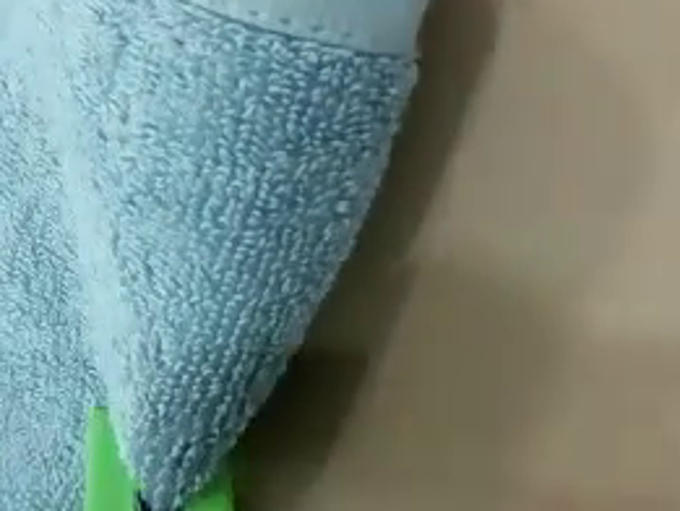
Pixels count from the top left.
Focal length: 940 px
Give me the range from the camera to the spot at pixel x=204, y=509.
11.8 cm

How far does the spot at pixel x=204, y=509 sit from the spot at pixel x=329, y=50?
5.9 cm

Is the spot at pixel x=1, y=413 further back in the scene than the spot at pixel x=618, y=361? Reply YES or NO.
YES

How far is the spot at pixel x=329, y=50 from me, looking through this camera?
10.5 cm

I'm wondering how far the spot at pixel x=1, y=413 is from the spot at pixel x=243, y=24.
9.3 cm

